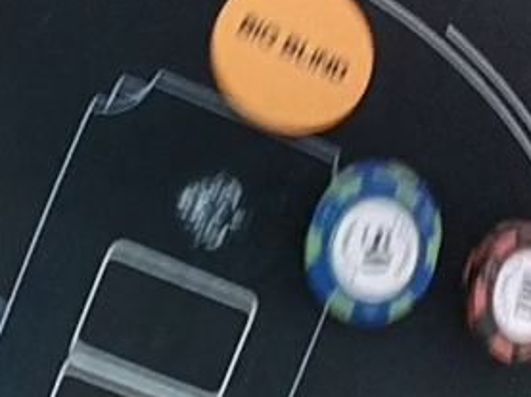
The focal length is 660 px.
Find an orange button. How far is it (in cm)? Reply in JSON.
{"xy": [294, 37], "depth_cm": 18.9}
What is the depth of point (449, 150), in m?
0.199
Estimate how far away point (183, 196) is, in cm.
18.7
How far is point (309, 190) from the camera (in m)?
0.193
